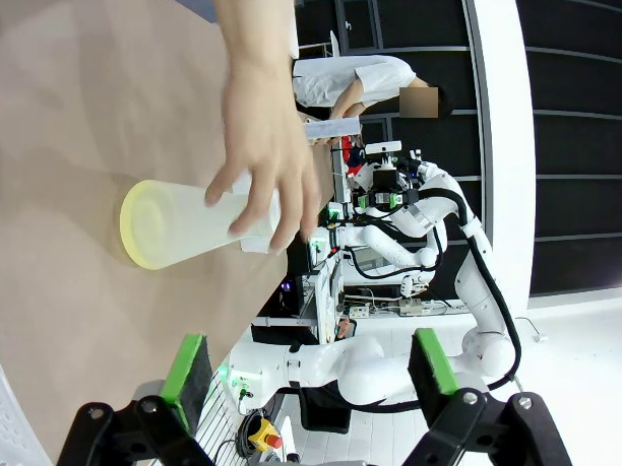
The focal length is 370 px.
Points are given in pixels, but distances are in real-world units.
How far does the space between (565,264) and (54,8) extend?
565.5 cm

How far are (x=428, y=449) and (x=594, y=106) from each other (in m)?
5.380

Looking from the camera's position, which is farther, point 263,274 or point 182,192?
point 263,274

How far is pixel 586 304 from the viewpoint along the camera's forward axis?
427.7 cm

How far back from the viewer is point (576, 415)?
101.78 inches

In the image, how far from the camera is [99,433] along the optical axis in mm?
85

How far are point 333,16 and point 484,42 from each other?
186.3 cm

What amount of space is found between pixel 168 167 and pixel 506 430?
0.475 metres

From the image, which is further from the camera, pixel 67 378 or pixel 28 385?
pixel 67 378

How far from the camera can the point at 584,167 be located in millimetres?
3869

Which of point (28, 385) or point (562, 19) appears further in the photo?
point (562, 19)

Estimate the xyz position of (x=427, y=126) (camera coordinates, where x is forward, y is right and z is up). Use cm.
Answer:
(433.5, 145.8, 134.2)

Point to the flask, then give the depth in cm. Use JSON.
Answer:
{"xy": [186, 223], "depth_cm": 47.5}

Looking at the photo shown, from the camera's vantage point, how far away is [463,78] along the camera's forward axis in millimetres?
3982

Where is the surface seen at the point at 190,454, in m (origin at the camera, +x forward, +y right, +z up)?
(0.082, -0.032, -0.059)

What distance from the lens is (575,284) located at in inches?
172.70

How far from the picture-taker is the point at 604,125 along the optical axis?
143.25 inches

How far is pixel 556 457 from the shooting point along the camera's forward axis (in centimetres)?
7.0
